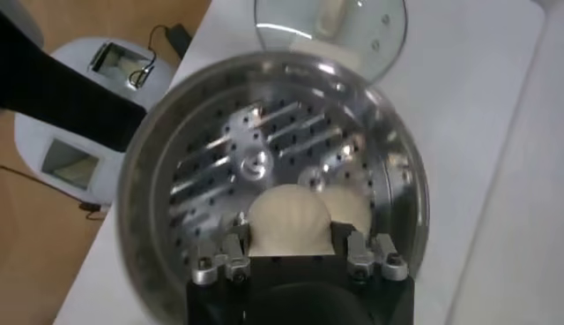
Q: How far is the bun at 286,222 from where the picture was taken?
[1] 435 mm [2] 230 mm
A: 2
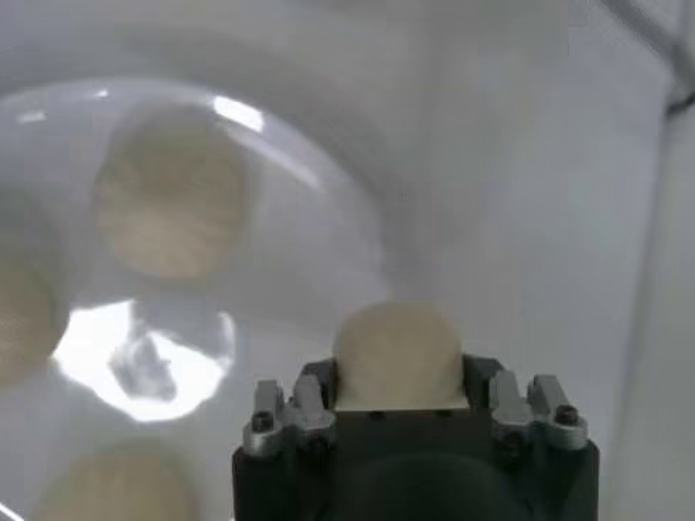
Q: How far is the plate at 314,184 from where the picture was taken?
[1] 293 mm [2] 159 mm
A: 1
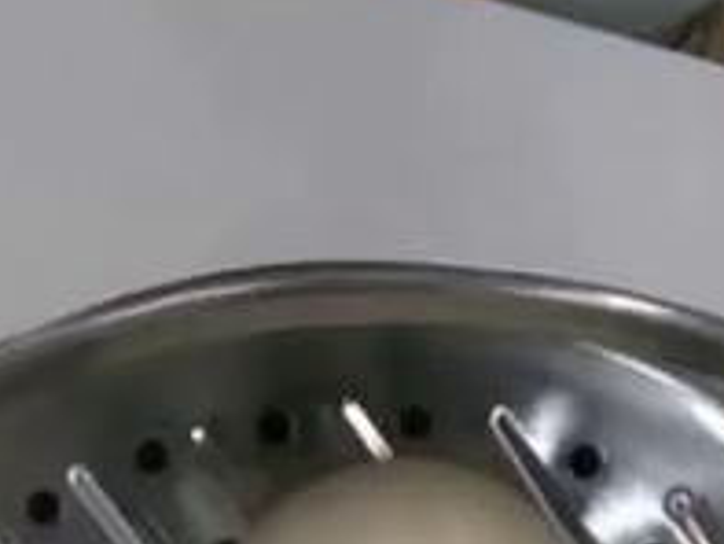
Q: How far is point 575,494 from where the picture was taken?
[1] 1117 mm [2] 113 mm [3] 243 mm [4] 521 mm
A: 3
